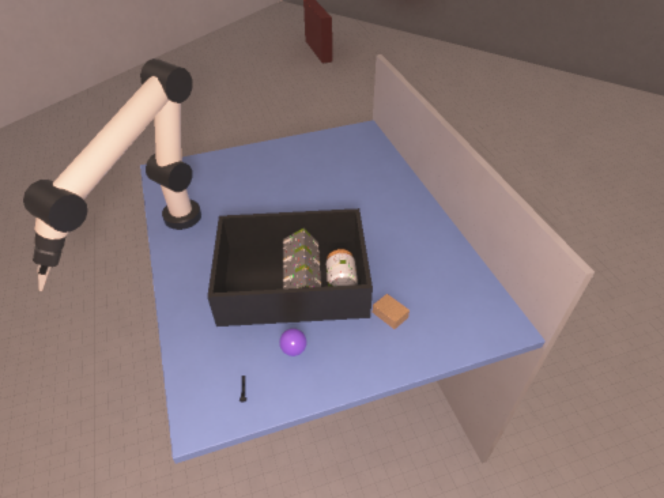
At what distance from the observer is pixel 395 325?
1.216m

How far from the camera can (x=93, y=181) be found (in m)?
1.117

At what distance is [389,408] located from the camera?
6.150 ft

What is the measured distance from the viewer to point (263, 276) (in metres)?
1.358

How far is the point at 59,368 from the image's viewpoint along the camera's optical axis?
201.4 cm

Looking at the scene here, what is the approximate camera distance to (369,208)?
61.78 inches

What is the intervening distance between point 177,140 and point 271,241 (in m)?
0.385

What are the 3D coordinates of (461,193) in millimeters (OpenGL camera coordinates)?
(380, 161, -1429)

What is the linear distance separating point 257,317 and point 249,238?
0.290 metres

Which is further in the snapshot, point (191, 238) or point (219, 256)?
point (191, 238)

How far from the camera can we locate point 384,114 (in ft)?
6.055

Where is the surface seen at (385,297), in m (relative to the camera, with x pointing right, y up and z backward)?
(0.140, -0.127, -1.261)

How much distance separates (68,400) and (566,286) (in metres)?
1.858

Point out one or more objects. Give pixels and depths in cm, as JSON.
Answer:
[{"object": "box", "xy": [391, 310], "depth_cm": 122.9}, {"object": "ball", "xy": [293, 342], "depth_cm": 113.1}, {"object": "jar", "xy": [340, 268], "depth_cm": 126.8}]

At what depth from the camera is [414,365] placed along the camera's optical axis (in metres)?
1.154

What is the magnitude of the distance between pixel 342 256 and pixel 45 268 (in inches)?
28.73

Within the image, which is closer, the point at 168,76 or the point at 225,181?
the point at 168,76
